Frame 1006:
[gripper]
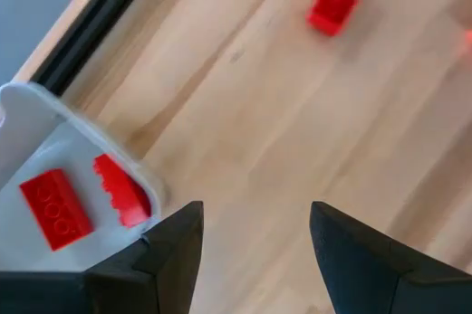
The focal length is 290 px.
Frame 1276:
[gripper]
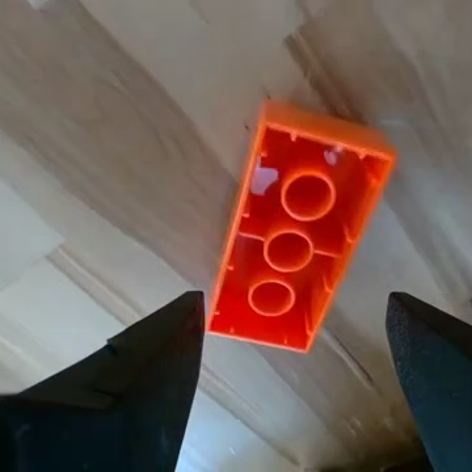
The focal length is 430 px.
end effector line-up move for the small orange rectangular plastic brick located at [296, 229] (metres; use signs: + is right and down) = [-0.002, -0.021]
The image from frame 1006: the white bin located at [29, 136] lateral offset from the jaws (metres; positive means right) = -0.185
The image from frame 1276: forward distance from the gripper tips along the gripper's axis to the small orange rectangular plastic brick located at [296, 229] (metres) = 0.008
